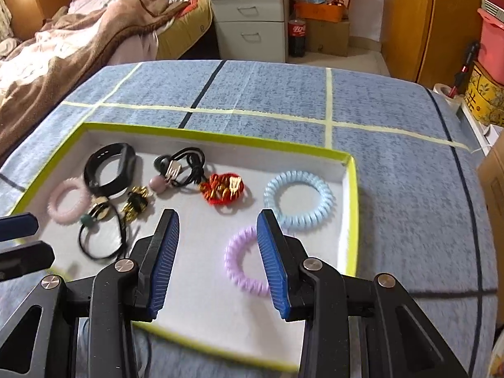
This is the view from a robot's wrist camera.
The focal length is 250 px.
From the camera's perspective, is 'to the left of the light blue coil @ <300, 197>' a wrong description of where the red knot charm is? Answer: no
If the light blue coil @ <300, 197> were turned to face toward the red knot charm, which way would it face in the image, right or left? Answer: left
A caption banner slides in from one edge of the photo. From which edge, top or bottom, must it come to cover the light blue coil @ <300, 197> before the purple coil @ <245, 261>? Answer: top
